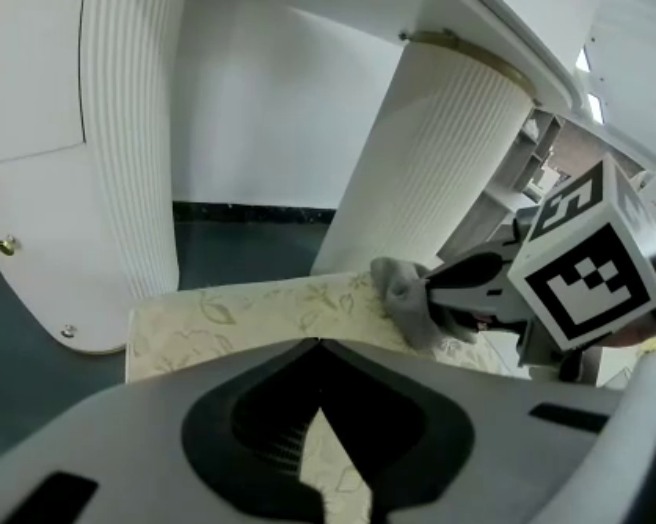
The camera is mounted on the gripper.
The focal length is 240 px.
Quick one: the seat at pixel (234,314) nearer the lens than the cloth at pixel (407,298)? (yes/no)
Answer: Yes.
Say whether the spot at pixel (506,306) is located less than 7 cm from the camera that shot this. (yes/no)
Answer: No.
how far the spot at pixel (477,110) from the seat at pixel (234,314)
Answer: 443 mm.
